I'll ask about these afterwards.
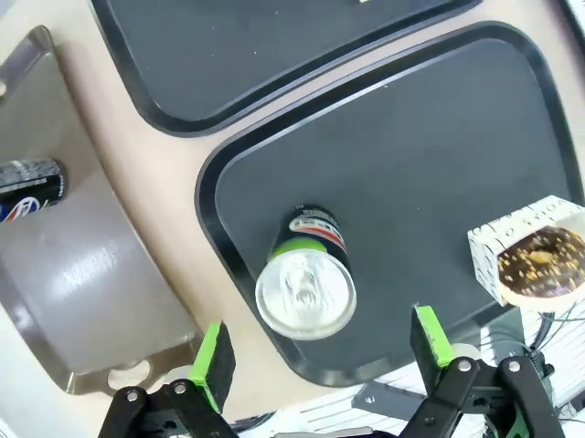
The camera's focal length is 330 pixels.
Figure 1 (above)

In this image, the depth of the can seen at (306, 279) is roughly 7 inches.
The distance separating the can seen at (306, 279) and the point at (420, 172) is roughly 6 inches.
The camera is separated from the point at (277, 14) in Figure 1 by 9 inches.
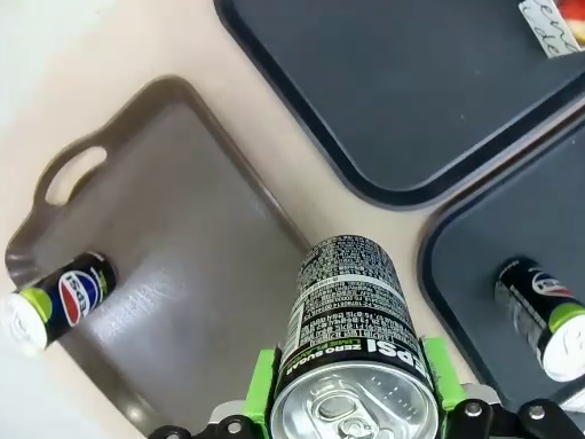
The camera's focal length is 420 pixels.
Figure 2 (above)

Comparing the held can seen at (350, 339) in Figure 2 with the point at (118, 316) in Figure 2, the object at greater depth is the point at (118, 316) in Figure 2.
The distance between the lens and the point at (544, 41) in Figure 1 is 8 inches.
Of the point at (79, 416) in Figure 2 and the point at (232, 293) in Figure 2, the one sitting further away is the point at (79, 416) in Figure 2.
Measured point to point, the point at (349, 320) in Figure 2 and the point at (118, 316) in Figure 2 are 13 inches apart.
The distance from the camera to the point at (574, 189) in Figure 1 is 10 inches.
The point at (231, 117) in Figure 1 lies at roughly 10 inches from the camera.
